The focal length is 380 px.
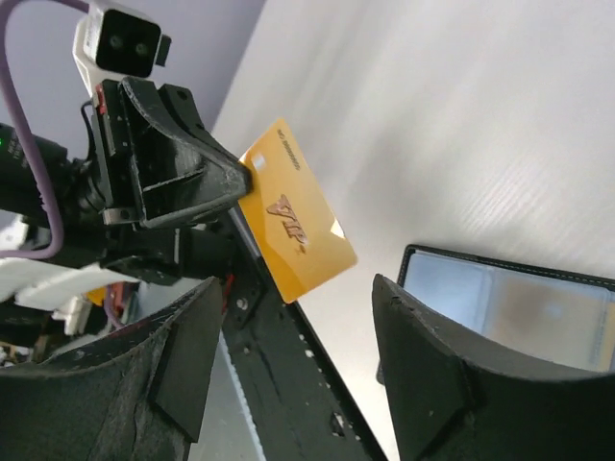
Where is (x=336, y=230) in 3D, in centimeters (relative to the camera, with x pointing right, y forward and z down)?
(1.3, 17.2, -0.2)

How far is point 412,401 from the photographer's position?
0.319ft

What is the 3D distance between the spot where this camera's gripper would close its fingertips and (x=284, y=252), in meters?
0.044

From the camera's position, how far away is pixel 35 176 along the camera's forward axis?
268 millimetres

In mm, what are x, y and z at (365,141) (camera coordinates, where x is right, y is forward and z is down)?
(52, 336, -82)

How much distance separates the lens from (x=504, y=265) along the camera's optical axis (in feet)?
0.713

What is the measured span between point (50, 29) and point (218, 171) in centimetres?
51.7

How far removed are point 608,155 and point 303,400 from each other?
0.940 feet

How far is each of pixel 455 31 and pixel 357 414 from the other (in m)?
0.301

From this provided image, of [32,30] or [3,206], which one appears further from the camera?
[32,30]

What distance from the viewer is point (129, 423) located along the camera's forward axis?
6.8cm

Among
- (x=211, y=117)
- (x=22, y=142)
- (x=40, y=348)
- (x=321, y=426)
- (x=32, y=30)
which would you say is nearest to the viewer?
(x=22, y=142)

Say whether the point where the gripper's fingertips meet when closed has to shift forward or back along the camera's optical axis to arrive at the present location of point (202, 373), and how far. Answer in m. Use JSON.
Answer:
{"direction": "back", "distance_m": 0.033}

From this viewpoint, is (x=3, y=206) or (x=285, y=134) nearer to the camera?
(x=285, y=134)

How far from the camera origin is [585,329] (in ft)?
0.581

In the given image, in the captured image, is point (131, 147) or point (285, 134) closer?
point (285, 134)

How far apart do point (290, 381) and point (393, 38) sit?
0.327 m

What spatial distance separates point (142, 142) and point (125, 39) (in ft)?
0.259

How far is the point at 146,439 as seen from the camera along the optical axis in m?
0.076

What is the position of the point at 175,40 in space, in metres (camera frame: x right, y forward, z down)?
(-0.213, 0.601, -0.311)

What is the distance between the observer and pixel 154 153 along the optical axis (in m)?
0.247

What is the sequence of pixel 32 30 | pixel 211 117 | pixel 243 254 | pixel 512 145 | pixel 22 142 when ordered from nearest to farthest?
pixel 512 145 < pixel 22 142 < pixel 243 254 < pixel 32 30 < pixel 211 117

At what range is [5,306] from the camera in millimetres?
476

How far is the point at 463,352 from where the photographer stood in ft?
0.254

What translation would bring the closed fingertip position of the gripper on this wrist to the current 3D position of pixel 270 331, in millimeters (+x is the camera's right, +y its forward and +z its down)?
(-35, 248, 83)

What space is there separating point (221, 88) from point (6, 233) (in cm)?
42.3

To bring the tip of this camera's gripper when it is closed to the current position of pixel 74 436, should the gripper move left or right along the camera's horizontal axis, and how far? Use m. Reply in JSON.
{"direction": "left", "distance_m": 0.031}
